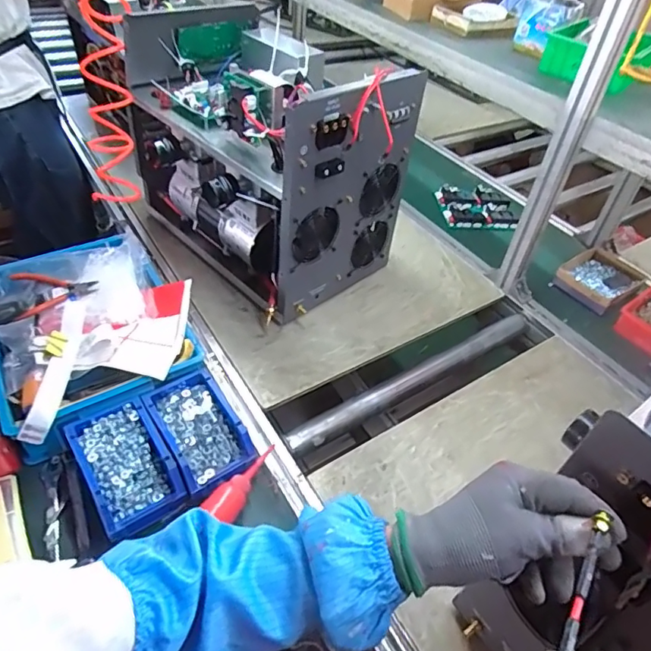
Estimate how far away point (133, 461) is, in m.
0.65
